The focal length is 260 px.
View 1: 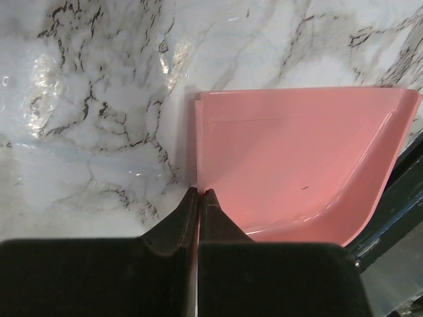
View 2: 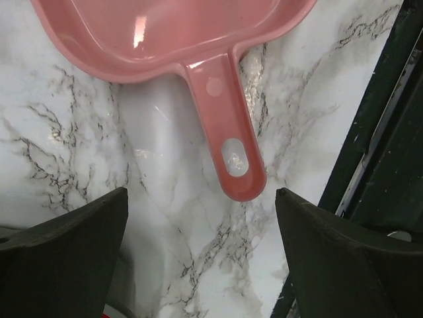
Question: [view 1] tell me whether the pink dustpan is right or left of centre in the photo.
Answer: right

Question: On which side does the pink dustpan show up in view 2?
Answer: left

